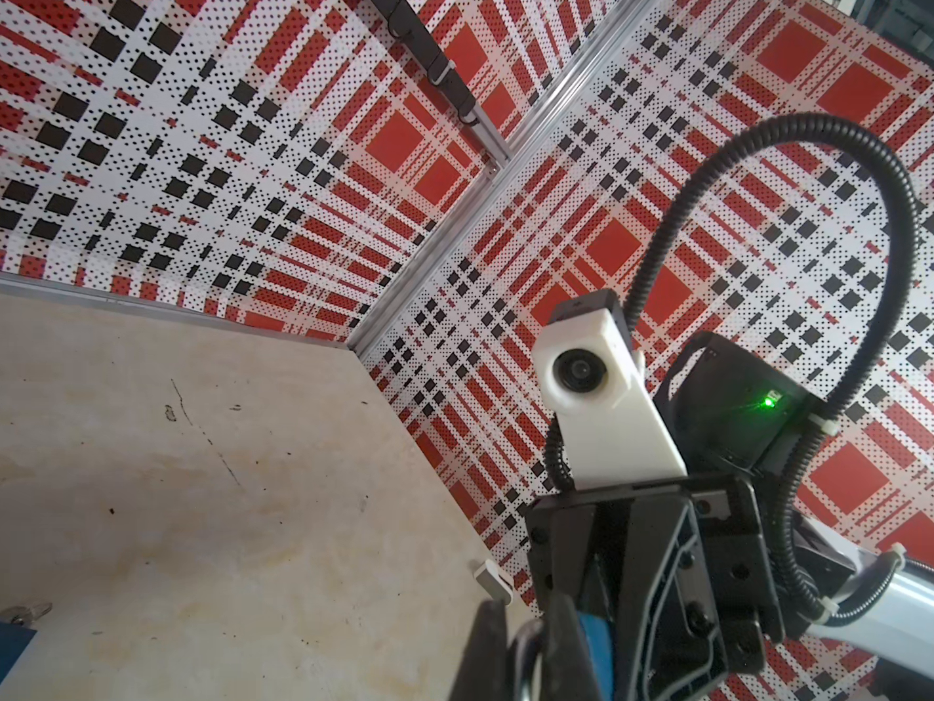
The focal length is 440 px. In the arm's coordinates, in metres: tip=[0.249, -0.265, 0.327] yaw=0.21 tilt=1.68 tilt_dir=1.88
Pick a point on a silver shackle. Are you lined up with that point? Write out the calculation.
Silver shackle: at (525, 666)
Going straight down, the gripper lands: below the image
Offset right in the image ≈ -0.006 m
Offset up in the image ≈ -0.016 m (measured in the arm's xy plane; from this camera angle, the point appears above the landing spot)
Image right, in the arm's axes = (cos(yaw), sin(yaw)) = (cos(0.21), sin(0.21)) = (0.978, 0.208)
Image up, in the arm's axes = (-sin(yaw), cos(yaw)) = (-0.208, 0.978)
Move = offset right · image right + offset up · image up = -0.006 · (0.978, 0.208) + (-0.016) · (-0.208, 0.978) = (-0.003, -0.017) m
Goal = tip + move = (0.249, -0.265) + (-0.003, -0.017) = (0.246, -0.282) m
Distance to move = √((-0.003)² + (-0.017)²) = 0.017 m
Lined up (within 0.02 m)? 0.017 < 0.02, so yes
